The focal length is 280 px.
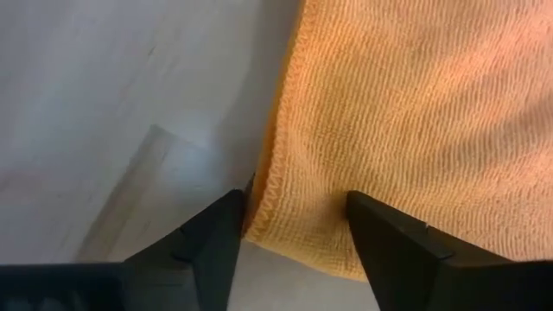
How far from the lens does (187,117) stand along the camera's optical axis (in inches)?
3.94

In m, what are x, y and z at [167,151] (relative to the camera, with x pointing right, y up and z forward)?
(-0.038, 0.002, 0.099)

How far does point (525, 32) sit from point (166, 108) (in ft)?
0.473

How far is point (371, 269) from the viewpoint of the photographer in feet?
0.289

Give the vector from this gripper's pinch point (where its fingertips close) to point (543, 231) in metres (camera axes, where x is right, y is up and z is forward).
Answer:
(0.095, -0.011, 0.001)

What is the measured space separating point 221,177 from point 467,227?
0.316 ft

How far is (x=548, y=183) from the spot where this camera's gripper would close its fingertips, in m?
0.099

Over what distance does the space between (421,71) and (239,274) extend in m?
0.101

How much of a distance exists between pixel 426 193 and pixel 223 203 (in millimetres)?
75

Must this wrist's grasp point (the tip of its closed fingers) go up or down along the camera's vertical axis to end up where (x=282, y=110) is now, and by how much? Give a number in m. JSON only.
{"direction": "up", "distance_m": 0.034}

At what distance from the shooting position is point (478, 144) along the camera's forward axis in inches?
4.24

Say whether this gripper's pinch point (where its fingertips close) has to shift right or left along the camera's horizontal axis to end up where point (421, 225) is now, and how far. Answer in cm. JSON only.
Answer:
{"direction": "right", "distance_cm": 3.0}

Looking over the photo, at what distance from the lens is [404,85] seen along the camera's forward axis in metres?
0.105

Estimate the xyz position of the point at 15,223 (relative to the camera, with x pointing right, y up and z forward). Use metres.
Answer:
(-0.088, -0.023, 0.094)

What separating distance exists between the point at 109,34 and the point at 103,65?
0.011 meters

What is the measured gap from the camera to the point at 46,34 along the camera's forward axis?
0.315 ft

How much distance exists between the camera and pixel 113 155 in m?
0.097

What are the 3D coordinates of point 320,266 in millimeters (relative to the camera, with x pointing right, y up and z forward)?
(16, -39, 99)

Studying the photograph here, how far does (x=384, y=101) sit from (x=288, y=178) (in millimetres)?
47

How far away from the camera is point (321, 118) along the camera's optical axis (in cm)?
10.2

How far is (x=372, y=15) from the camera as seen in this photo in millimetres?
106

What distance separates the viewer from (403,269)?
0.071 m
